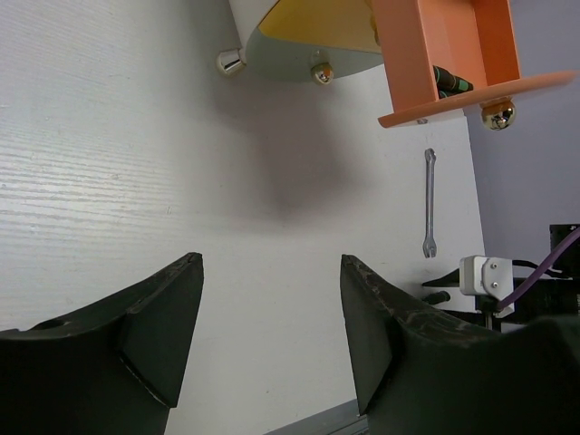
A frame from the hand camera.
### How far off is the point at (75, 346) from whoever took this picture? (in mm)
61 millimetres.

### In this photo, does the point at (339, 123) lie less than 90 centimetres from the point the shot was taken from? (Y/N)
Y.

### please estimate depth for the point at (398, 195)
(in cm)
52.9 centimetres.

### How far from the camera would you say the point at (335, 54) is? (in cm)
33.2 centimetres.

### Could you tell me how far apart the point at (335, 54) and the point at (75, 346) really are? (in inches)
13.2 inches.

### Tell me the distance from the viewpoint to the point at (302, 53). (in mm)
315 millimetres.

